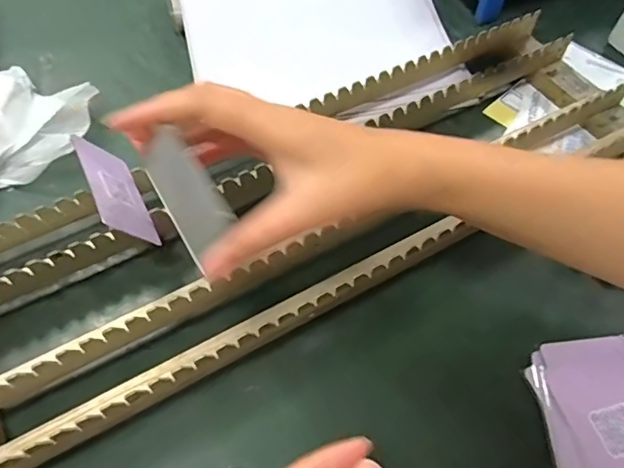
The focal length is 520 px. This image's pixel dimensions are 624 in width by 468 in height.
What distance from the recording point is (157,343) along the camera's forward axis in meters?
0.369

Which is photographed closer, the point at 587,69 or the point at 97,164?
the point at 97,164

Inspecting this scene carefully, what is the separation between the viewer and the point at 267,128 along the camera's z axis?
26.2 centimetres

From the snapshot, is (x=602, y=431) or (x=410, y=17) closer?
(x=602, y=431)

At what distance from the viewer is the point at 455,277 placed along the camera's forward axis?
0.387m

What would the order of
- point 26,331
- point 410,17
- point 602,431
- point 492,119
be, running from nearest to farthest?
point 602,431
point 26,331
point 492,119
point 410,17

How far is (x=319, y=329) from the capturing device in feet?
1.206

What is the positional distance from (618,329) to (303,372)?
21.9 cm

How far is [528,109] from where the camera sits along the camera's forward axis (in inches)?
18.82

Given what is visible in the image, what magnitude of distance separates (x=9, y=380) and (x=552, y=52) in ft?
1.642

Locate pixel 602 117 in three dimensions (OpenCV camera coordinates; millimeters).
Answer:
(255, -104, 458)

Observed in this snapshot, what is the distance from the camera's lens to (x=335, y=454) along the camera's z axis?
25.1cm

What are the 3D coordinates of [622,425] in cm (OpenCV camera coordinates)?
(18.4, 11.3, 32.4)

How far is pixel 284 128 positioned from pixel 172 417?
196mm

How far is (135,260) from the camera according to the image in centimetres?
39.9

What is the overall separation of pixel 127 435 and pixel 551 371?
0.873 feet

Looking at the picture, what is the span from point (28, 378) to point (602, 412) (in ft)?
1.113

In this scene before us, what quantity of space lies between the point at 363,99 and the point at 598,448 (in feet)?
0.982

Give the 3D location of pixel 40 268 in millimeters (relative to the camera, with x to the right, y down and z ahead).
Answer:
(-179, 22, 344)

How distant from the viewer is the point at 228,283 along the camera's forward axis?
13.71 inches

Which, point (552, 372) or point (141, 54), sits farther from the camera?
point (141, 54)

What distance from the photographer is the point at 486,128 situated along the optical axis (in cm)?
48.4

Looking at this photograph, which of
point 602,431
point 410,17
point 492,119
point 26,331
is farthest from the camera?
point 410,17
